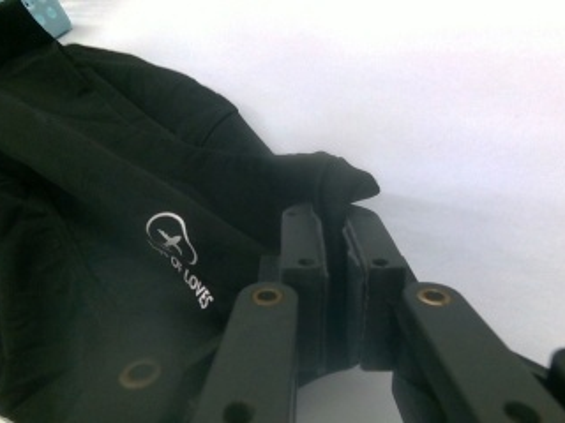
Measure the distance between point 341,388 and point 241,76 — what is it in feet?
0.730

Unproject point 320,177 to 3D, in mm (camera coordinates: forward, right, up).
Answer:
(138, 14, 12)

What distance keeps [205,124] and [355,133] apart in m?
0.083

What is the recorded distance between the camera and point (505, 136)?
0.185m

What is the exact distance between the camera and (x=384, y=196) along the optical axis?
18.0 centimetres

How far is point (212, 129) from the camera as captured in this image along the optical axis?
20.6 cm

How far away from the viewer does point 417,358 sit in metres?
0.065

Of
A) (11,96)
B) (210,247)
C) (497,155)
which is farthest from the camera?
(11,96)

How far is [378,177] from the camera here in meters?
0.189

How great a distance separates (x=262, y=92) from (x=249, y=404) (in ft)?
0.774

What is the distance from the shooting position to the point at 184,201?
0.518 feet

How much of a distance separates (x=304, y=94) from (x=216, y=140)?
0.078 metres

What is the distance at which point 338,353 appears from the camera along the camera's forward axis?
9.4 centimetres

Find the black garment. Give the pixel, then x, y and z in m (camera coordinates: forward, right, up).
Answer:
(50, 245), at (0.181, -0.109, -0.016)

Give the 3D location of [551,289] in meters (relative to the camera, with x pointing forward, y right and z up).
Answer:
(0.136, 0.098, -0.028)

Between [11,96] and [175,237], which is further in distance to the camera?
[11,96]

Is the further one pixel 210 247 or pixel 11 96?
pixel 11 96

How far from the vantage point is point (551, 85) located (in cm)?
20.0
